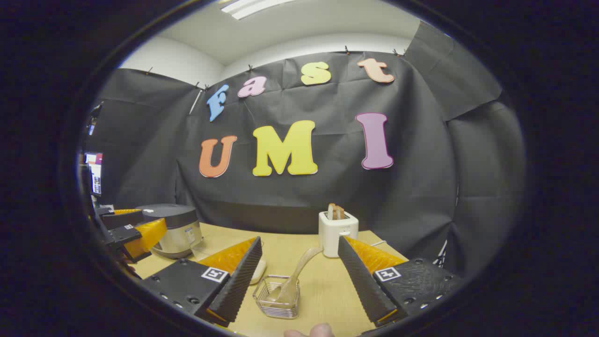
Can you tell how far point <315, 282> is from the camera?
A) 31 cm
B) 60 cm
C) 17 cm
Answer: A
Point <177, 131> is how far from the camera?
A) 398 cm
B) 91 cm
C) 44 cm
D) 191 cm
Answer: B
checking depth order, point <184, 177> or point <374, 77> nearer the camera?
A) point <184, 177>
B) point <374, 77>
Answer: B
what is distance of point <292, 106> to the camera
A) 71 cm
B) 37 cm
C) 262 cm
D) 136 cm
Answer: A
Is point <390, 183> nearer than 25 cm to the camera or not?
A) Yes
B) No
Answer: B
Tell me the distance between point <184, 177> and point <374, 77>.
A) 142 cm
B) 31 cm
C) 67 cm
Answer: A
